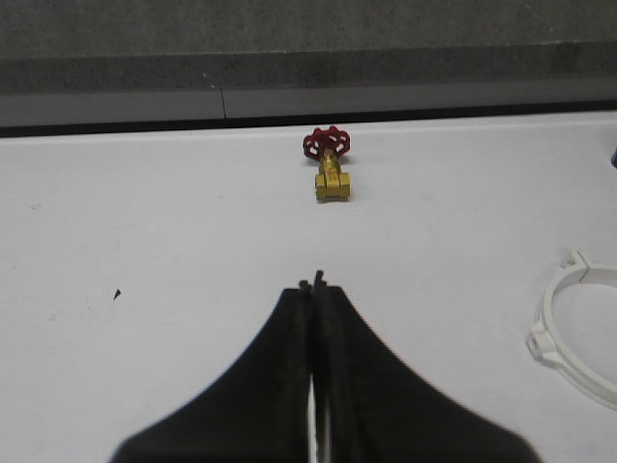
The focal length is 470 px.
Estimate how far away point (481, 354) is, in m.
0.36
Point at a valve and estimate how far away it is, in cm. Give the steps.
Position in the image: (324, 147)
Edge pixels: (325, 130), (331, 198)
Apparent size = √((331 - 325)² + (198 - 130)²) = 68 px
Real size ≈ 7.3 cm
Distance from the camera = focal length · real size / apparent size = 470 · 7.3 / 68 = 50.5 cm
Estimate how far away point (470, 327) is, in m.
0.38
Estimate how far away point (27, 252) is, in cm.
43.5
